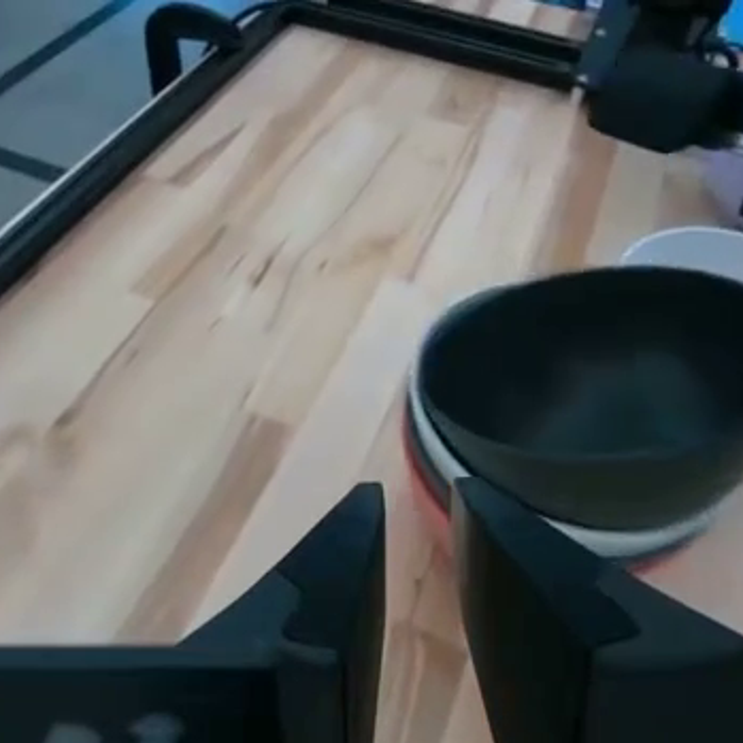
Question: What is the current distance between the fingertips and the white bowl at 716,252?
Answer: 39.9cm.

